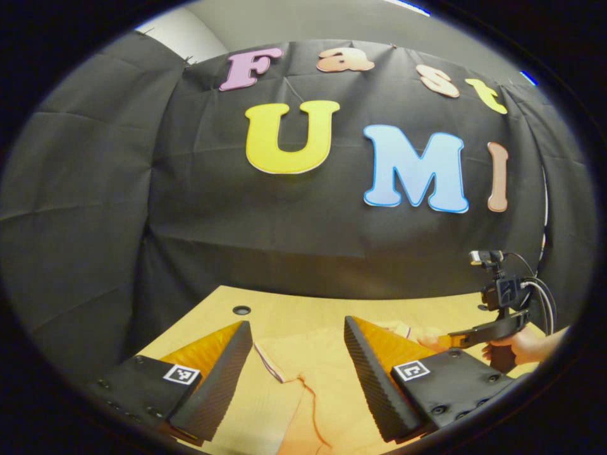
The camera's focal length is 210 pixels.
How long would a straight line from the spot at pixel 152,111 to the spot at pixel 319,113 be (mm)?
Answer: 907
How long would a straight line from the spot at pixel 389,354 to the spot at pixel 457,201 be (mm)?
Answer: 727
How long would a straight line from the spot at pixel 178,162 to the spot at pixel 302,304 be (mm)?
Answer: 837
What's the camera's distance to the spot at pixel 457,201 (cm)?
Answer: 56.9
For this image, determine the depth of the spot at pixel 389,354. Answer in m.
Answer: 0.084
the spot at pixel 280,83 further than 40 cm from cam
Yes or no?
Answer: yes
